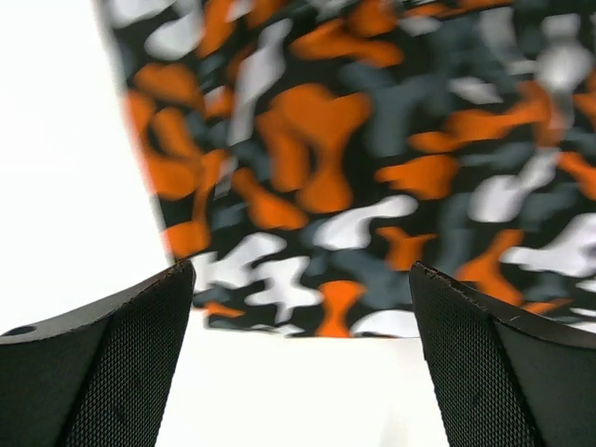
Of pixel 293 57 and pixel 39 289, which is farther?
pixel 39 289

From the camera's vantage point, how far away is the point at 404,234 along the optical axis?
0.24 metres

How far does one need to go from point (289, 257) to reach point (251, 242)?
2.7 cm

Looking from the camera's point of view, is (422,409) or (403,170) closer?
(403,170)

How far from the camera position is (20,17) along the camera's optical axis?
239 millimetres

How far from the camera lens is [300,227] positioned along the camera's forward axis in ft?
0.78

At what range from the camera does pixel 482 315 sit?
0.298ft

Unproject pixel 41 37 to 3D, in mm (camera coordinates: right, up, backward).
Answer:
(-162, 123, -242)

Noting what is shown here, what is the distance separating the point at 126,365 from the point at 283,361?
0.24 meters

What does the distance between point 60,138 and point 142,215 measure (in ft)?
0.25

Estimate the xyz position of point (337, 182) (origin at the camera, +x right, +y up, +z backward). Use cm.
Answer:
(2.7, 2.7, -22.2)

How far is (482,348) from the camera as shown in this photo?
91 millimetres

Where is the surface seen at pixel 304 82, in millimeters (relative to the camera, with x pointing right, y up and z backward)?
(7, 78, -199)

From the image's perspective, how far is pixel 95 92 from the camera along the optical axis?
25.2cm

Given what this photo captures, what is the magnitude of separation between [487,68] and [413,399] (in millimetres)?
272

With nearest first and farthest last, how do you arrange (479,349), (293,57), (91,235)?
1. (479,349)
2. (293,57)
3. (91,235)

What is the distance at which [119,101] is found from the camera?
253 millimetres

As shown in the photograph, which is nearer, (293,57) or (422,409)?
(293,57)

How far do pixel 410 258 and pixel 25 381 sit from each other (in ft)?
0.71

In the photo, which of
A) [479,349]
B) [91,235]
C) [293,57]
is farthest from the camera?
[91,235]

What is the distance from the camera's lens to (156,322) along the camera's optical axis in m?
0.11

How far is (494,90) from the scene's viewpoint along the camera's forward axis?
0.698 ft
